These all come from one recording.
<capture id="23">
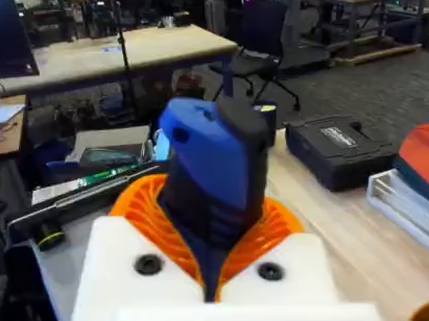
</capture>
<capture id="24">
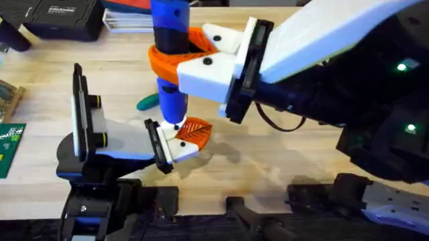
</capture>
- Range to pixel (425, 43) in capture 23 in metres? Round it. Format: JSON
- {"result_m": 4.4}
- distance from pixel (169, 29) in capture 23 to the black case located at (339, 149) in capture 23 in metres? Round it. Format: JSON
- {"result_m": 2.1}
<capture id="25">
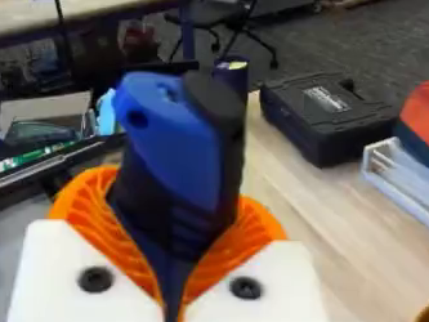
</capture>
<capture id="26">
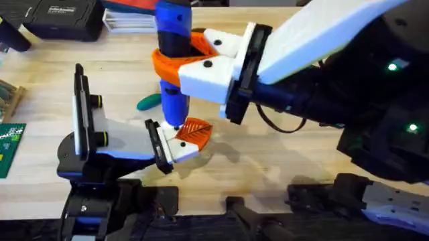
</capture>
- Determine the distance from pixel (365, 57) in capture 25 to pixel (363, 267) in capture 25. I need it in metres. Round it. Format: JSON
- {"result_m": 2.8}
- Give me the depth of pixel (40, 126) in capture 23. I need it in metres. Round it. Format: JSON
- {"result_m": 2.6}
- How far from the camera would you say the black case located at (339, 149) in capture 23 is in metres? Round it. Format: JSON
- {"result_m": 0.8}
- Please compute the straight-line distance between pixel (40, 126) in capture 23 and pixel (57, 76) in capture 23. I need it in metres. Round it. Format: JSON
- {"result_m": 1.0}
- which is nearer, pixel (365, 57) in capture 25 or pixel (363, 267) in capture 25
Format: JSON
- {"result": "pixel (363, 267) in capture 25"}
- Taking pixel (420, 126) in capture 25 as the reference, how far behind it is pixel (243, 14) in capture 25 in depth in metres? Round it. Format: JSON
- {"result_m": 2.1}
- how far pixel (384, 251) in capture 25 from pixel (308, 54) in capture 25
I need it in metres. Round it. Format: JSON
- {"result_m": 2.8}
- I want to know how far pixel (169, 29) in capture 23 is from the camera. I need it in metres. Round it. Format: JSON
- {"result_m": 2.6}
